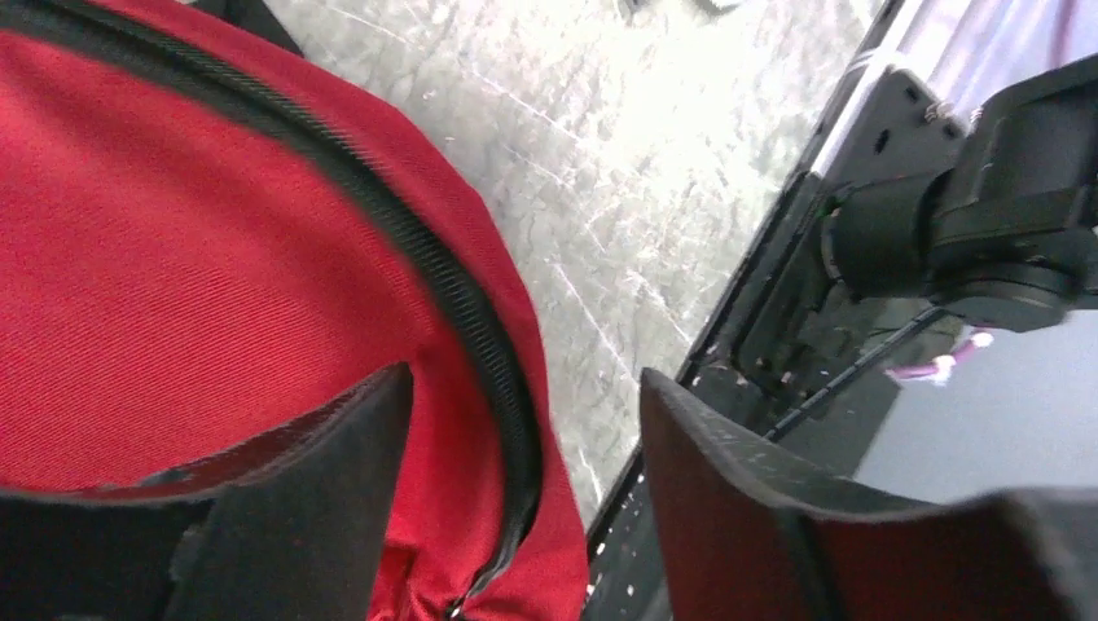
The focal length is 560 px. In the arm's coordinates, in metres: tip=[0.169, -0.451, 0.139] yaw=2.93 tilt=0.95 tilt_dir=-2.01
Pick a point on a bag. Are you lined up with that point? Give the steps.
Bag: pixel (264, 296)
Spot straight below the gripper: (507, 373)
Error right in the image: about -0.074 m
Error up in the image: about 0.023 m
Image right, in the arm's axes = (cos(yaw), sin(yaw)) = (cos(2.93), sin(2.93)) = (-0.978, 0.210)
Image up, in the arm's axes = (-sin(yaw), cos(yaw)) = (-0.210, -0.978)
Move = error right * image right + error up * image up = -0.074 * (-0.978, 0.210) + 0.023 * (-0.210, -0.978) = (0.068, -0.038) m
Goal = tip + move = (0.169, -0.451) + (0.068, -0.038) = (0.237, -0.489) m
Length of the move = sqrt(0.068^2 + (-0.038)^2) = 0.078 m
Lined up (within 0.02 m)? 0.078 >= 0.02, so no
